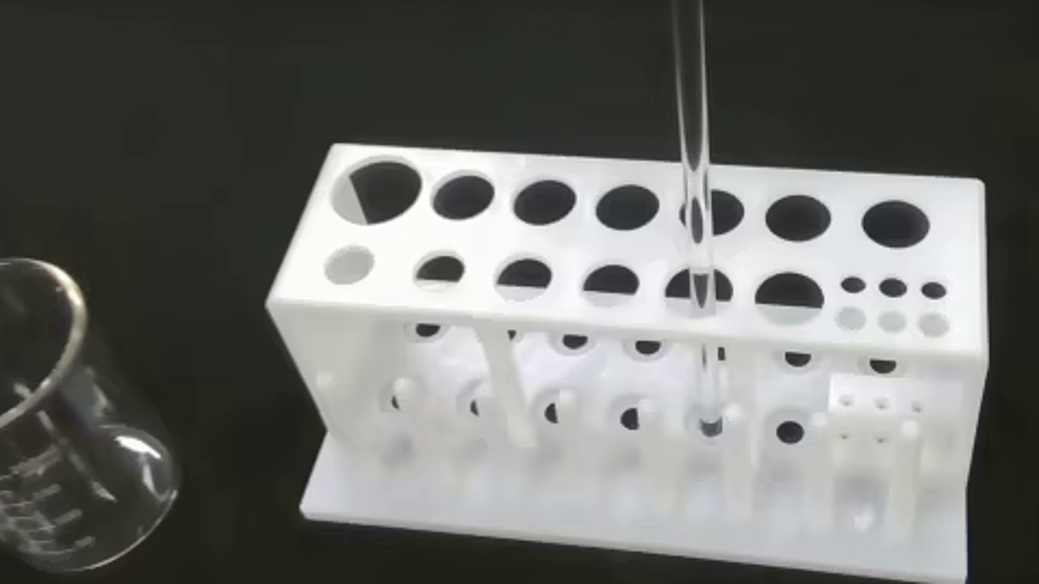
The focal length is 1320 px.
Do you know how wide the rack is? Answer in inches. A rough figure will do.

5 inches.

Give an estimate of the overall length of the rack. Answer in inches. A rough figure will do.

9 inches.

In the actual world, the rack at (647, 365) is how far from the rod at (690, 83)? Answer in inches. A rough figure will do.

6 inches.

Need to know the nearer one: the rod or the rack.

The rod.

